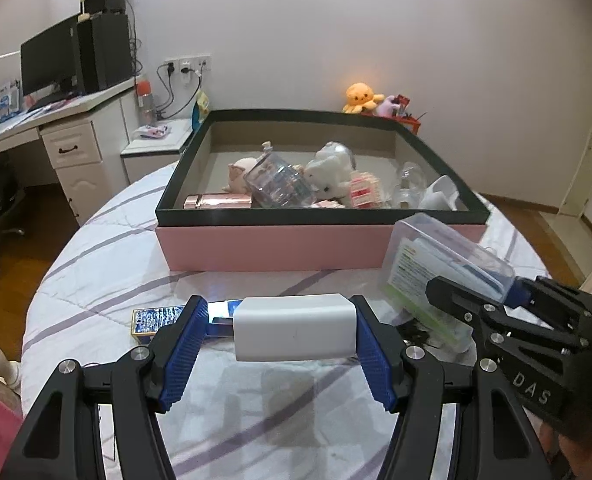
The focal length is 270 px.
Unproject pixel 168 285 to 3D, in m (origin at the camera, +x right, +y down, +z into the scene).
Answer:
(-0.091, 0.034, 0.176)

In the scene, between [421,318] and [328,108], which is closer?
[421,318]

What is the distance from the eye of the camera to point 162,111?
3.712 feet

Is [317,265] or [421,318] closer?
[421,318]

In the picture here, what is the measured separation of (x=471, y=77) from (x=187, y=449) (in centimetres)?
180.6

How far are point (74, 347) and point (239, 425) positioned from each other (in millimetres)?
121

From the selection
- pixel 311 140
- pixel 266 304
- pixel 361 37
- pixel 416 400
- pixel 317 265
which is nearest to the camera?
pixel 416 400

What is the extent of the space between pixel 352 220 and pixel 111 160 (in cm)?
108.1

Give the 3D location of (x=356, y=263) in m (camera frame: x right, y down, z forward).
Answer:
(0.046, 0.018, 0.202)

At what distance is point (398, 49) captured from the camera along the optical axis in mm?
1016

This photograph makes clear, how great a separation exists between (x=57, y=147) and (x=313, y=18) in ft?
4.060

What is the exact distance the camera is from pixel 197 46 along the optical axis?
3.110 ft

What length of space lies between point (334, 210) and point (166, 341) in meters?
0.126

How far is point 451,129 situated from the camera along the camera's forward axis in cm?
132.4

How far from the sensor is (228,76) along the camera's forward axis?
1078 mm

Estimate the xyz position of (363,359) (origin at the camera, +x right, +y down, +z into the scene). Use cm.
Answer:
(2.6, 4.5, 9.2)

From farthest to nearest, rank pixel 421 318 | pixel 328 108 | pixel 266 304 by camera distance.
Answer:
pixel 328 108 > pixel 421 318 > pixel 266 304

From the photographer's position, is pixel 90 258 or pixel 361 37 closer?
pixel 90 258

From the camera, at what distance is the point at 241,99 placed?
116.8cm

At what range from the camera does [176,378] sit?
0.068 metres

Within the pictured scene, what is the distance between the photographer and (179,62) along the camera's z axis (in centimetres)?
98.3

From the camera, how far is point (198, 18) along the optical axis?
2.792ft

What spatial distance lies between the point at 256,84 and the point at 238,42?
0.239m
